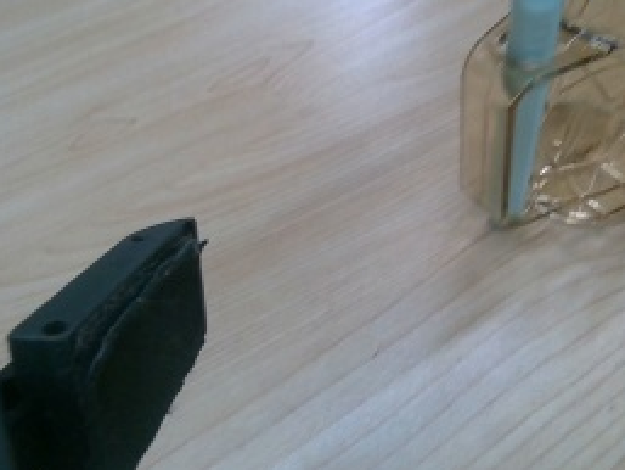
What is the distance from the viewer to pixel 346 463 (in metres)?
0.165

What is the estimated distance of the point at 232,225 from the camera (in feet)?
0.725

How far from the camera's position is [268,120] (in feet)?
0.829

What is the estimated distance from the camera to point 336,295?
0.197 meters

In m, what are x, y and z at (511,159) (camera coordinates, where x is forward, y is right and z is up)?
(0.152, 0.060, 0.023)

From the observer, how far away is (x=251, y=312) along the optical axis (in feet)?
0.650

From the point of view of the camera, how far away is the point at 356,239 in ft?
0.687

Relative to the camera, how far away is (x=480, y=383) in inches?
6.75

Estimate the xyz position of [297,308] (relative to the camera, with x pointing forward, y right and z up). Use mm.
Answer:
(197, -5, -27)

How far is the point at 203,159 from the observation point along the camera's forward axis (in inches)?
9.60

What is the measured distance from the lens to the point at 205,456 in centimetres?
17.3

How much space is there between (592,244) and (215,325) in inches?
5.73

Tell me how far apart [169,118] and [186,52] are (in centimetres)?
5.0

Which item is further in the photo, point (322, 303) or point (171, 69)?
point (171, 69)

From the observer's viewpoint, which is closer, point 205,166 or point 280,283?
point 280,283

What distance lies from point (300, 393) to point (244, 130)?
0.419 ft

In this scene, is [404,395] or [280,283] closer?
[404,395]

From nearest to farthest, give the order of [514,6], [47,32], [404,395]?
1. [514,6]
2. [404,395]
3. [47,32]

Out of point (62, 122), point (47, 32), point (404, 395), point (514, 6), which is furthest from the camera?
point (47, 32)

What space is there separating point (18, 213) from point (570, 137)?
0.224 m

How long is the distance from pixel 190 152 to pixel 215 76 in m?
0.052

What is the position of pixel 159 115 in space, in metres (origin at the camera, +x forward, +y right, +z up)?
(0.264, -0.074, 0.058)

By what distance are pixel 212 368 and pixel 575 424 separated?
12.1 centimetres
